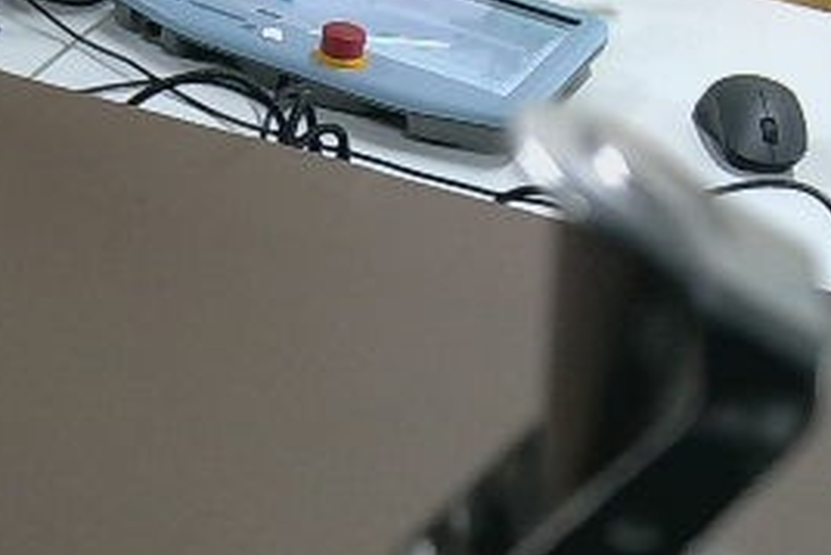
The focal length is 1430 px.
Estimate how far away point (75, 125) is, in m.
0.63
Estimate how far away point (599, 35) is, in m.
1.03
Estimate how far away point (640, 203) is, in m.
0.14
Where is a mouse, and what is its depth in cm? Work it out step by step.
Pixel: (745, 113)
Edge pixels: (696, 124), (804, 124)
Size in the image = 804 - 696 = 108 px
Physical size: about 7.3 cm
Depth = focal length * physical size / size in the image = 1430 * 7.3 / 108 = 96.7 cm
